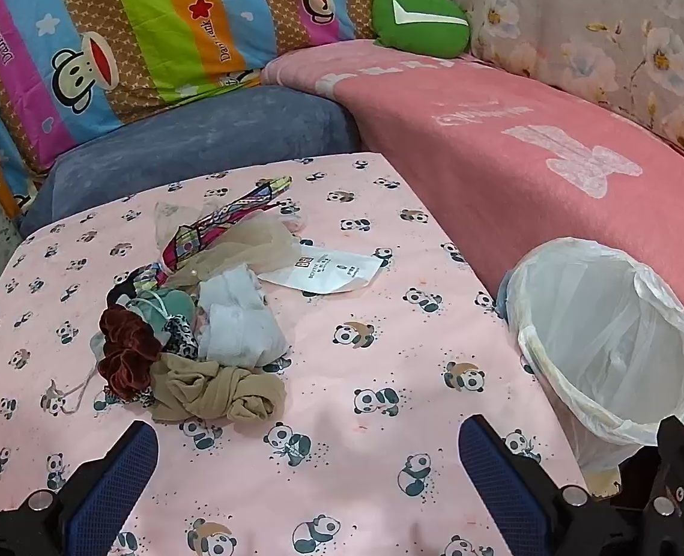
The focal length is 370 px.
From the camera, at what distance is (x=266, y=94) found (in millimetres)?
957

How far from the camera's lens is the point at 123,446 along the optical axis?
3.25 inches

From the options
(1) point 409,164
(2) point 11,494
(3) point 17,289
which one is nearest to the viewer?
(2) point 11,494

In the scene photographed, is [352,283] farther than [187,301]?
Yes

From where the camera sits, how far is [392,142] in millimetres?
731

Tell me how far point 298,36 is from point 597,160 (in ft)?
3.113

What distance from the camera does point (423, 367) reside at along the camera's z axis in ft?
0.969

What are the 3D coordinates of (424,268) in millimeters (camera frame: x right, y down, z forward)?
(87, -11, 383)

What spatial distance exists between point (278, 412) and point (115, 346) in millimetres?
150

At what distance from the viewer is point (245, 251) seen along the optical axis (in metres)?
0.331

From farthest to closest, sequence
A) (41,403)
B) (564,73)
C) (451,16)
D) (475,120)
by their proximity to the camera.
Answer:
(451,16) > (564,73) > (475,120) > (41,403)

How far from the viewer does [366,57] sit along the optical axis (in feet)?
3.267

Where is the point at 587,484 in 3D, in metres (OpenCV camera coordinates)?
(0.388, 0.299, 0.407)

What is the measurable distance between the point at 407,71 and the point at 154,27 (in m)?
0.682

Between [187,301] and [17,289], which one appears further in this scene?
[17,289]

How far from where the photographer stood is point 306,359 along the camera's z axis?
304 mm

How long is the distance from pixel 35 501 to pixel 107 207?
1.981 ft

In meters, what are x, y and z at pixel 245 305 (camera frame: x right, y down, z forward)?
(-0.083, 0.024, 0.312)

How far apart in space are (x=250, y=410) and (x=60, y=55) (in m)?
0.997

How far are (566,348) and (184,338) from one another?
509 millimetres

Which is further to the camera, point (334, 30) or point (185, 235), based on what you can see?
point (334, 30)

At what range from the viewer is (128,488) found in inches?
3.08

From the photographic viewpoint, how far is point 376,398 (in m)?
0.278
